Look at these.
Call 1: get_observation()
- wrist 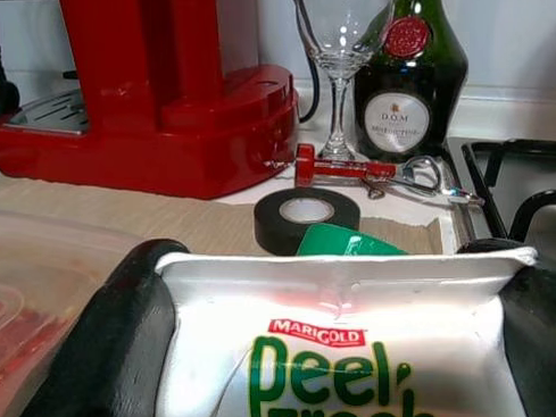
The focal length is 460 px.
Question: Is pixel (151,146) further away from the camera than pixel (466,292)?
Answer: Yes.

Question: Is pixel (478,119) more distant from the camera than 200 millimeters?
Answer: Yes.

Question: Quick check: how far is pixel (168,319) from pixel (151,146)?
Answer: Approximately 292 millimeters.

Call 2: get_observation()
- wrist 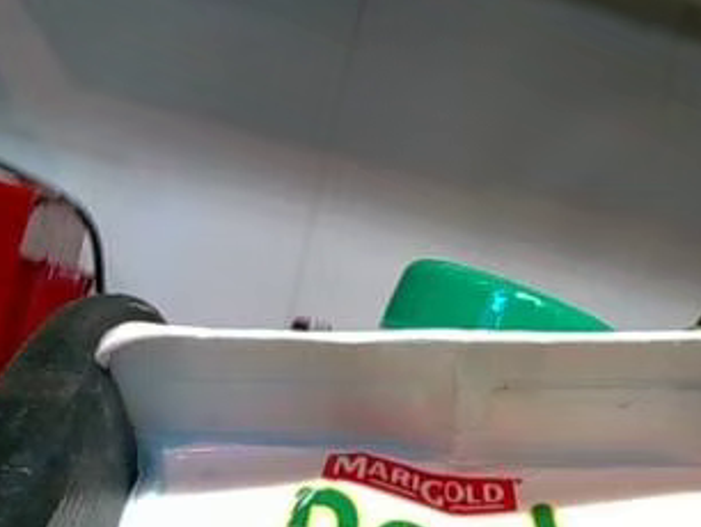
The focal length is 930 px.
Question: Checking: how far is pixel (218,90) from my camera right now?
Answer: Approximately 797 millimeters.

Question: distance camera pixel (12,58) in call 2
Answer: Approximately 764 millimeters.

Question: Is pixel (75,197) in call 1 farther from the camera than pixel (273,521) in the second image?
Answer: Yes.

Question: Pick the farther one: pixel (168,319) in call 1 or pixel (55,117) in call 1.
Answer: Pixel (55,117) in call 1.

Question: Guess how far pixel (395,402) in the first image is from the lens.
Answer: Approximately 72 millimeters.

